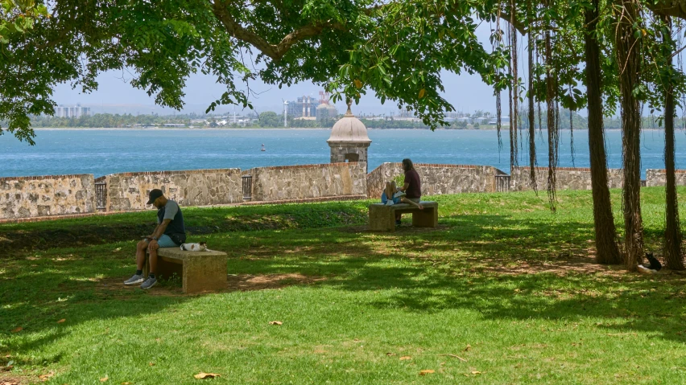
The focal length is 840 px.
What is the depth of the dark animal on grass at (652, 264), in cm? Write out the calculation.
Opposite edges: (637, 265), (662, 265)
Real size: about 33.0 cm
Apparent size = 662 - 637 = 25 px
Distance = focal length * real size / apparent size = 840 * 33.0 / 25 = 1108.8 cm
